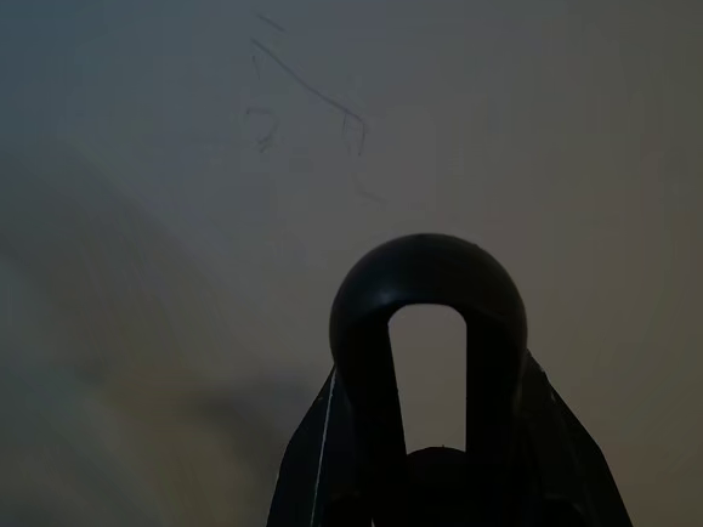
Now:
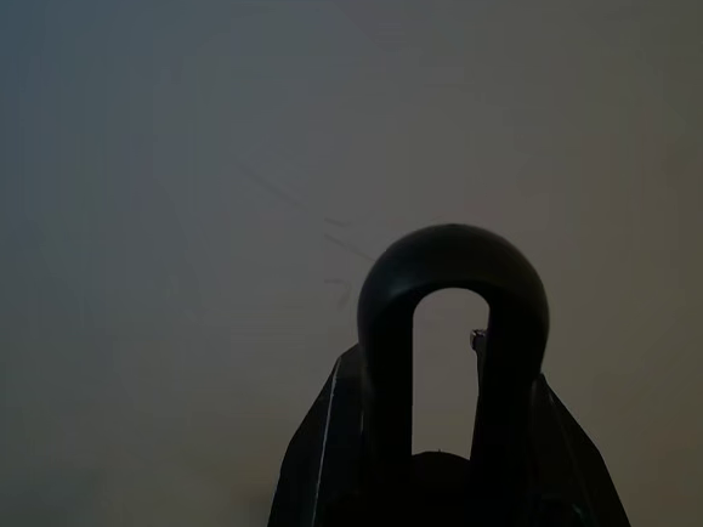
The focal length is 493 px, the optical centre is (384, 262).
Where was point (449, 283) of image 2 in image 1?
on the gripper
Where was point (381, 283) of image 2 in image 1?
on the gripper
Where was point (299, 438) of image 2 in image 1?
on the gripper
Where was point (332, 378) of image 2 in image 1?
on the gripper
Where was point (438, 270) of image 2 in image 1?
on the gripper
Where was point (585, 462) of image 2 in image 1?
on the gripper
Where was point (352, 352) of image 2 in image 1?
on the gripper
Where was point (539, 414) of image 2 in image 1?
on the gripper
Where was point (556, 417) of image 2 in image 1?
on the gripper
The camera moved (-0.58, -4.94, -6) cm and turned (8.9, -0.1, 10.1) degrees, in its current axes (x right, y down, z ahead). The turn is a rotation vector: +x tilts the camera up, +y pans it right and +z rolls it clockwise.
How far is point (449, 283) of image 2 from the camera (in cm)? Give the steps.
In image 1: it moves with the camera, so can't triangulate
Depth ≈ 6.3 cm
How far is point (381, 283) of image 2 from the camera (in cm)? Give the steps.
In image 1: it moves with the camera, so can't triangulate
Depth ≈ 6.6 cm
